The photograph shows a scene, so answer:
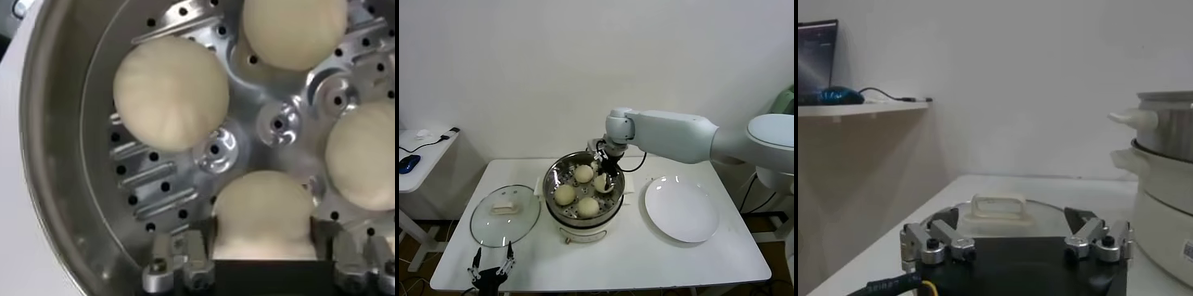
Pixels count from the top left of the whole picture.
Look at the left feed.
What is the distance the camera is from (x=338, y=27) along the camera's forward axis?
22.1 cm

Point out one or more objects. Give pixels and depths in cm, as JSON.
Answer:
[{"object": "perforated tray", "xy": [270, 120], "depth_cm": 25.9}]

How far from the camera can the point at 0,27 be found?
1013 millimetres

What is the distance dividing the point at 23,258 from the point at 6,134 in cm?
13.5

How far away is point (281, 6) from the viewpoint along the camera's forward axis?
0.714ft

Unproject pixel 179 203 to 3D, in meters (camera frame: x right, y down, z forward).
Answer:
(-0.012, 0.041, 0.268)

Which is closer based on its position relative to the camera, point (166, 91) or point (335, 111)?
point (166, 91)

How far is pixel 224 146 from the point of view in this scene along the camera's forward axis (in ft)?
0.860

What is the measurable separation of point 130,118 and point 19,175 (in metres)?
0.242

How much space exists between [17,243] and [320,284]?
358mm

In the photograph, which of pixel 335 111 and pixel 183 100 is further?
pixel 335 111

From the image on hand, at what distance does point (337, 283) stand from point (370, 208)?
10.6 cm

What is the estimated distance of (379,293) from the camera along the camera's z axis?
0.136 metres

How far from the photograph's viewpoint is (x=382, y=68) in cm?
25.6

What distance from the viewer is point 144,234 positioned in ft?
0.885

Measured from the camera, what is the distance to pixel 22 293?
0.402 m

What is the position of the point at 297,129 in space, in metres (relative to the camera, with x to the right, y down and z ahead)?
(0.075, -0.014, 0.259)

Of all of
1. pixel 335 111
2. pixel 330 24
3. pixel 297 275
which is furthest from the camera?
pixel 335 111
